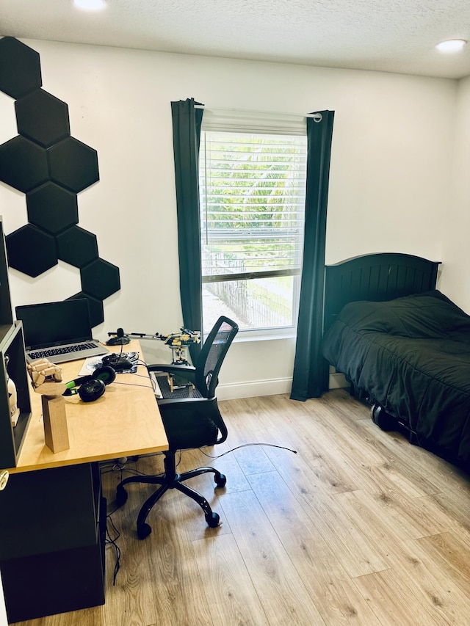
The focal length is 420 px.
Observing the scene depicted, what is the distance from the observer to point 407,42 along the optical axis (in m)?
2.76

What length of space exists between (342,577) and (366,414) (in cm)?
167

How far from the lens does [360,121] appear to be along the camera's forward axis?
339 centimetres

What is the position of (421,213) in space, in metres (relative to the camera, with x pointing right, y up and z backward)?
(1.64, 0.88, -3.72)

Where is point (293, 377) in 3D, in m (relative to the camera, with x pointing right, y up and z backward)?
(0.50, -0.56, -3.63)

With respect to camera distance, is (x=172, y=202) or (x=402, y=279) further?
(x=402, y=279)

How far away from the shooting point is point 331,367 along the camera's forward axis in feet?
12.5

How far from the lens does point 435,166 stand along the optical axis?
12.1ft

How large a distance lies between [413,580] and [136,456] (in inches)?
66.9

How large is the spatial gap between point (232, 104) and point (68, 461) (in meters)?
2.68

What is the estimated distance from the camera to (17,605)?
1.65 metres

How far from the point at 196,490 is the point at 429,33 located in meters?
3.12

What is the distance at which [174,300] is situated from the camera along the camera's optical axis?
3234mm

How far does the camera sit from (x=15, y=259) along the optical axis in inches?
111

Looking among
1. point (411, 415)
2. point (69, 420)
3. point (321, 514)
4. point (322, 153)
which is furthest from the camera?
point (322, 153)

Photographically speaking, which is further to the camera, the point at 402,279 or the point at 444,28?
the point at 402,279

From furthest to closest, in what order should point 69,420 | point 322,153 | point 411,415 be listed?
point 322,153 > point 411,415 > point 69,420

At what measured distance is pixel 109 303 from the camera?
310cm

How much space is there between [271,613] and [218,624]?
21cm

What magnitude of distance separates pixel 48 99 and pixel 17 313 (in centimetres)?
140

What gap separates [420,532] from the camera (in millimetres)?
2105

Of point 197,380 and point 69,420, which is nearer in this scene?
point 69,420

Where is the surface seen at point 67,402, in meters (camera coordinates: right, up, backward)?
(-0.74, -0.40, -1.88)
